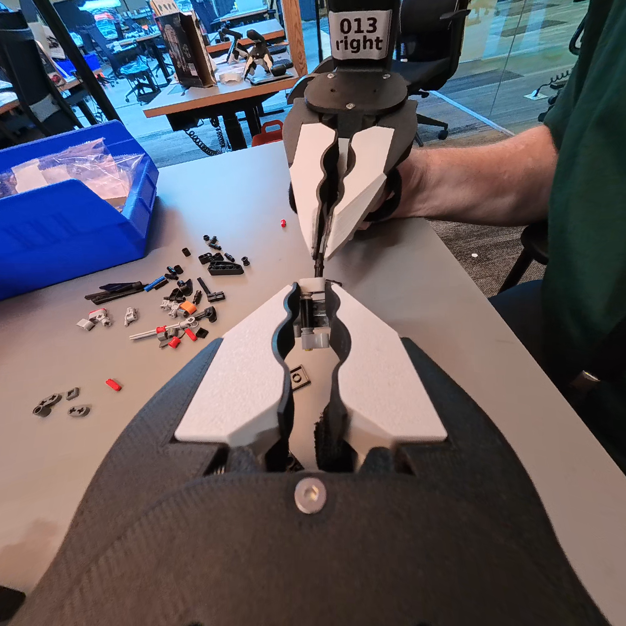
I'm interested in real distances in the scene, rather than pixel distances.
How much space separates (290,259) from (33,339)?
274 millimetres

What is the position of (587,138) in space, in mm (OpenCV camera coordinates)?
(194, -123, 185)

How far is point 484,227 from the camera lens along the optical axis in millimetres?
1387

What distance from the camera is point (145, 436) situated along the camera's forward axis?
0.207 feet

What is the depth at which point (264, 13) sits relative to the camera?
4.395 m

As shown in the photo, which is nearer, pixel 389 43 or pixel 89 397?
pixel 389 43

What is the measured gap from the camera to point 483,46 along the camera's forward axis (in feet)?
10.232

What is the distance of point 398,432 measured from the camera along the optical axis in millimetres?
64

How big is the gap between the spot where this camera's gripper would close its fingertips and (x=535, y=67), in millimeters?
4274

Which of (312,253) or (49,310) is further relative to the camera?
(49,310)

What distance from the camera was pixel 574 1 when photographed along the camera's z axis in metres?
3.369

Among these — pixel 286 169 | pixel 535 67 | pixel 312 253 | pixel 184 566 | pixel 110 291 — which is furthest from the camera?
pixel 535 67

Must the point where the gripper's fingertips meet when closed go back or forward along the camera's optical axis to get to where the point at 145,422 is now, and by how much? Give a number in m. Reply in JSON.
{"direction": "back", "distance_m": 0.085}

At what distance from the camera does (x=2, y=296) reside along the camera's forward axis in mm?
314

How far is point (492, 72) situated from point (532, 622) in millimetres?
4344

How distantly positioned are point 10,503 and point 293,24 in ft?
13.536

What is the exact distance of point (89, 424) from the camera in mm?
200

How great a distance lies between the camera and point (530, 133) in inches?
11.13

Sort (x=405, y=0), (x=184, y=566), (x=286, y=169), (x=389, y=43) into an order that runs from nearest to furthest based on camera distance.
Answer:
1. (x=184, y=566)
2. (x=389, y=43)
3. (x=286, y=169)
4. (x=405, y=0)

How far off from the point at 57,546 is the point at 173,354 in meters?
0.130

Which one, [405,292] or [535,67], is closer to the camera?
[405,292]

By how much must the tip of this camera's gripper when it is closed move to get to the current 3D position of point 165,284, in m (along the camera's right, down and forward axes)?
(-0.164, -0.016, 0.140)

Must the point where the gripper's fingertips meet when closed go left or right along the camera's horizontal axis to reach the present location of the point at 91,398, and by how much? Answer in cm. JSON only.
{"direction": "left", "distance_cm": 18.0}

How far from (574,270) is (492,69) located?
14.052 ft

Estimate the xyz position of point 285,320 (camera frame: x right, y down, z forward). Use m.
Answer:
(-0.011, 0.003, 0.103)

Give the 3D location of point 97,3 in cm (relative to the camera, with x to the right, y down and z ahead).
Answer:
(-390.0, -559.8, 475.0)
